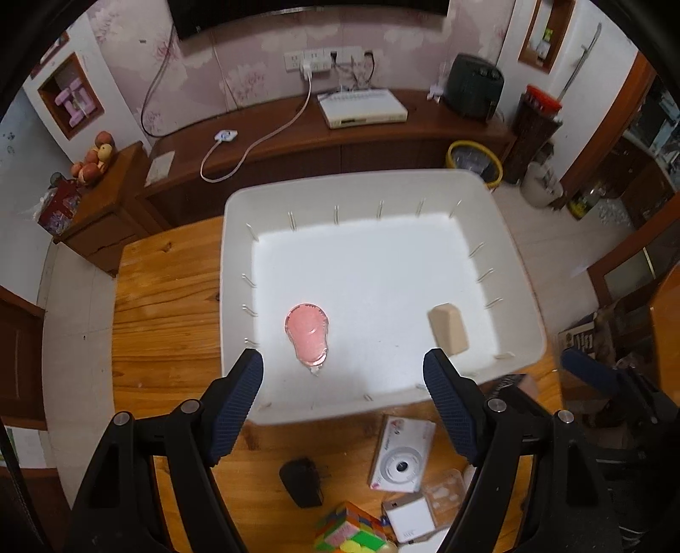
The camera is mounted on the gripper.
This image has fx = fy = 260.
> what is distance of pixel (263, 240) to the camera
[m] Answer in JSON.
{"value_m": 0.329}
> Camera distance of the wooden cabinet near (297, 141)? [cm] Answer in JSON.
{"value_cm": 81.0}
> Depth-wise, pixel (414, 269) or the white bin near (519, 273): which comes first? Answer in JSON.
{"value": "white bin near (519, 273)"}
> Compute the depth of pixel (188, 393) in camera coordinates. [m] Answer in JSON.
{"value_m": 0.257}
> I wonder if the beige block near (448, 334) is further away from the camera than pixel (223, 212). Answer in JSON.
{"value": false}
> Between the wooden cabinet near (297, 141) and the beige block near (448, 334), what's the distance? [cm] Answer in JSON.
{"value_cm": 82.8}
